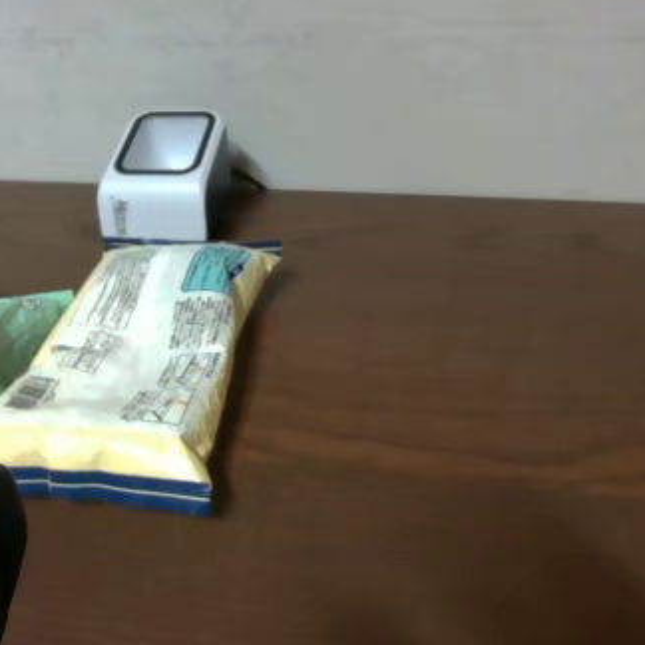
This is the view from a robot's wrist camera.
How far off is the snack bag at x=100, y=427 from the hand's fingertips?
238 mm
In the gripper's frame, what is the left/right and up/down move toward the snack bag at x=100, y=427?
114 mm to the left / 115 mm down
